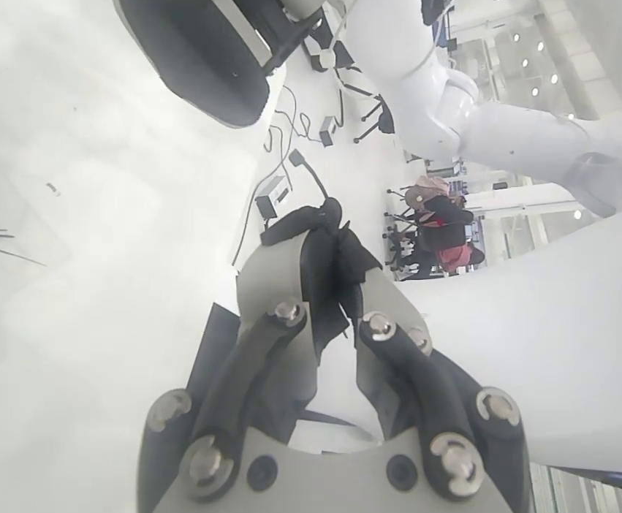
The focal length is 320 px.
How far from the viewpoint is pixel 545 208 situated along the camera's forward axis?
4.471 meters

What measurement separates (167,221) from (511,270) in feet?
1.310

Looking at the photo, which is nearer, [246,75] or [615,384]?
[246,75]

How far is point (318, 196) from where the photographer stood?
95.13 inches

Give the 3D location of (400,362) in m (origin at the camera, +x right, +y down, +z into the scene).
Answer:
(0.023, 0.026, 0.082)

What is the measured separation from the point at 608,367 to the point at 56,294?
465mm

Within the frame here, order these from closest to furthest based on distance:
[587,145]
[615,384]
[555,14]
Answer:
[615,384] < [587,145] < [555,14]

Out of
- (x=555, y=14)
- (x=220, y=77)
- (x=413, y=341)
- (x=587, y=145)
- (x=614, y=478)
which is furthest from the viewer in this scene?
(x=555, y=14)

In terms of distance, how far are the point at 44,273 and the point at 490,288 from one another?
42.3 cm

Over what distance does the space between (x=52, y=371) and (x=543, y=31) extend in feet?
22.034

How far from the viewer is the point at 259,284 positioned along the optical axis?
0.340 ft

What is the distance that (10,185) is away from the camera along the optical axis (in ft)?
0.872

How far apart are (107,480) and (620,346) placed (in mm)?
460

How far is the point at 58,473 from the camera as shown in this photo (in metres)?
0.285

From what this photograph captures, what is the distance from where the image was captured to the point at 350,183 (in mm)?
3115

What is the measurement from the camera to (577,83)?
4.144 metres

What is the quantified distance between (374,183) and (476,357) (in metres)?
3.831

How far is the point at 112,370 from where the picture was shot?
0.326 metres

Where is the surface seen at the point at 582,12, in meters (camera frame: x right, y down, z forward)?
(4.083, -3.680, 4.334)

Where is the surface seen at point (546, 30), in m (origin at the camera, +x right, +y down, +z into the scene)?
(3.626, -3.482, 4.498)

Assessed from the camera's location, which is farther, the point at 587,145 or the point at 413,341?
the point at 587,145

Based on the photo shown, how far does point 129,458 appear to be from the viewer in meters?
0.336

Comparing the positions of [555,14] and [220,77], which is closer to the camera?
[220,77]
